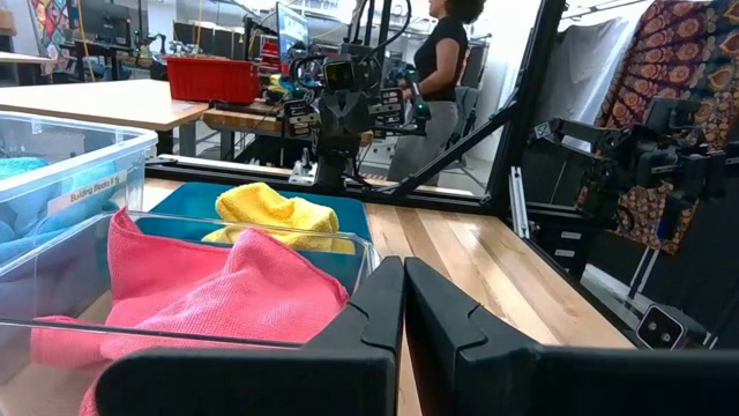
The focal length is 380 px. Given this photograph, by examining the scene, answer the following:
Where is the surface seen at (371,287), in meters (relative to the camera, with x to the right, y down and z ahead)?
(0.000, 0.017, 0.082)

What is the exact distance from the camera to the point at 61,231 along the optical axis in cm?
29.7

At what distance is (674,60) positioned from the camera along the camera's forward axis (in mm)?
2329

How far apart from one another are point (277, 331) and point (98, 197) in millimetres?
222

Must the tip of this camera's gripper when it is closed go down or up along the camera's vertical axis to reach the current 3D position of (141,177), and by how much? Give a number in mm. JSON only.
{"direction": "up", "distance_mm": 57}

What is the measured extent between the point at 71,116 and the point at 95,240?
51.77 inches

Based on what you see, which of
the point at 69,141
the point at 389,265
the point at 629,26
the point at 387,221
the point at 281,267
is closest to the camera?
the point at 389,265

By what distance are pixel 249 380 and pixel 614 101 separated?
3368mm

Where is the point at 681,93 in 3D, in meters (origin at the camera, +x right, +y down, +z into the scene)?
(1.910, -0.727, 2.279)

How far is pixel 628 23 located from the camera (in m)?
2.69

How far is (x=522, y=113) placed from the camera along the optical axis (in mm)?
741

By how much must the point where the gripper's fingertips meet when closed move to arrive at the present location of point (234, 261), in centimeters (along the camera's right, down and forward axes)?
(-11.4, 2.0, 17.5)

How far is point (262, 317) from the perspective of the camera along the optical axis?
265 millimetres

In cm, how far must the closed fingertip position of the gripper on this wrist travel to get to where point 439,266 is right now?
45.8

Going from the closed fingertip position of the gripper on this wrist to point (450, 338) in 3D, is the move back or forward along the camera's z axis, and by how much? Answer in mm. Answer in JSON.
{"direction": "back", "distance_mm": 46}

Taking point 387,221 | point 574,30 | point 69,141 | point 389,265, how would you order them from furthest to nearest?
point 574,30 > point 387,221 > point 69,141 > point 389,265

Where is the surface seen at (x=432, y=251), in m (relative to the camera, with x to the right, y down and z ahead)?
(0.097, 0.065, 0.602)

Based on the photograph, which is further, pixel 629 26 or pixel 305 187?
pixel 629 26

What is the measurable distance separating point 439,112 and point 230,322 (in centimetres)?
192.7

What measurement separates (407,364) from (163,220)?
0.27m

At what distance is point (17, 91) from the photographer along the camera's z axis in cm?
153.6

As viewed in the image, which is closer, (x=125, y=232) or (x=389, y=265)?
(x=389, y=265)

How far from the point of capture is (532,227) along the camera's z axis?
0.75 m

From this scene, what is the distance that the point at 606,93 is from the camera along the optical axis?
2.79m

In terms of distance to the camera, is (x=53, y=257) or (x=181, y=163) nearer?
(x=53, y=257)

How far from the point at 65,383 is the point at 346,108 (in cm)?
43.6

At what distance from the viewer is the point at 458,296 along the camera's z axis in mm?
78
